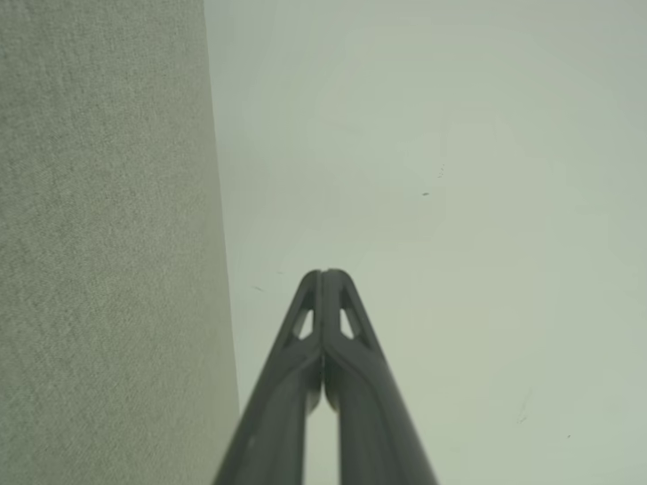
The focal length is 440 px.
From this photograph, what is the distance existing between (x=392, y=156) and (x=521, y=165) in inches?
6.24

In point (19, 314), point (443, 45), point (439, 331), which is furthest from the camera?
point (439, 331)

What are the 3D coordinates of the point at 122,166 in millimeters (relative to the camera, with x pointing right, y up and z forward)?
(-94, 35, 199)

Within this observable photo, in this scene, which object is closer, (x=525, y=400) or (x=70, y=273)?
(x=70, y=273)

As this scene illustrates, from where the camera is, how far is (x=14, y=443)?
149 mm

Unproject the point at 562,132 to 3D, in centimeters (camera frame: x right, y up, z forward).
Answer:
(28.1, 13.0, 51.3)

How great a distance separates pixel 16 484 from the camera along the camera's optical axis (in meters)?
0.152

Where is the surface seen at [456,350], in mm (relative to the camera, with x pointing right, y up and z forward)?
(204, -167, 675)

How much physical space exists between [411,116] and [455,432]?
1.763ft

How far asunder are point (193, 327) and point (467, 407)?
56.1cm

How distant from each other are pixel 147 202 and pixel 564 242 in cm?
53.4

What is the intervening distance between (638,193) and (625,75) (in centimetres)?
14.6

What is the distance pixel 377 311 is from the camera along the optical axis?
2.169 ft

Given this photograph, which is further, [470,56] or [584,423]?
[584,423]

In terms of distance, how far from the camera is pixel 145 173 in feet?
0.730

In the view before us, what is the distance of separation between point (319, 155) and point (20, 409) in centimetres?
45.8

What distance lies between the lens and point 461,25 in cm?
47.4

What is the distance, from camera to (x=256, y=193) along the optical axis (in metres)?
0.596

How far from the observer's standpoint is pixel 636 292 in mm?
591

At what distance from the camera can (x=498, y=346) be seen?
0.661 metres

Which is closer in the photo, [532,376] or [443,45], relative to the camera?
[443,45]

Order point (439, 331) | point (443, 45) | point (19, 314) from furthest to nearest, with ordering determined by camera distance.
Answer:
point (439, 331)
point (443, 45)
point (19, 314)

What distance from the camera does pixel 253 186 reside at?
59.2 cm
